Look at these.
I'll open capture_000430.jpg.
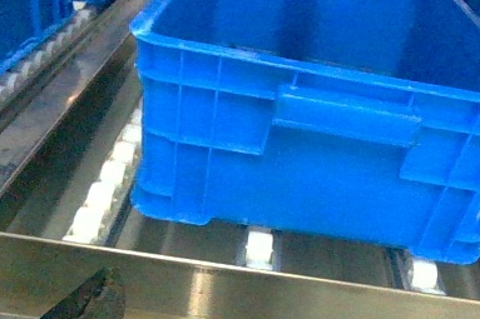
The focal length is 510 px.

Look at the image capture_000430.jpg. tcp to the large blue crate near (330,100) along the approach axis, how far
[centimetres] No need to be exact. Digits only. 25
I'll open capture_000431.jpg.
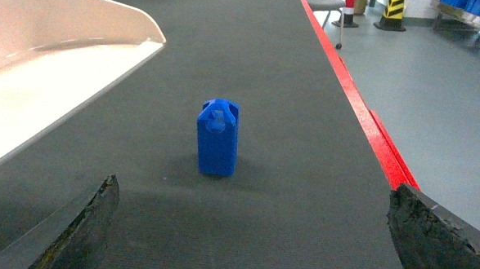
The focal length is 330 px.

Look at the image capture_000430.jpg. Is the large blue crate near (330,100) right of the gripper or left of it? right
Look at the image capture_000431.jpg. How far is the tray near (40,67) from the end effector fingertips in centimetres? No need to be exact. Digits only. 32
